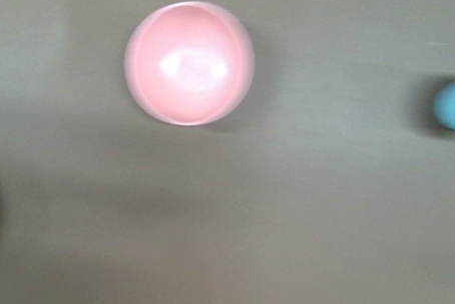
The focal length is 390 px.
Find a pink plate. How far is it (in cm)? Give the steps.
Pixel: (190, 54)
Endpoints: (125, 63), (253, 63)
Size in the image = 253 - 125 = 128 px
True size ≈ 15.7 cm
Distance from the camera = focal length * true size / size in the image = 390 * 15.7 / 128 = 47.8 cm
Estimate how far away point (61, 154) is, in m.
0.533
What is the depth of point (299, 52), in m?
0.477
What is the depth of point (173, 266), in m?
0.540
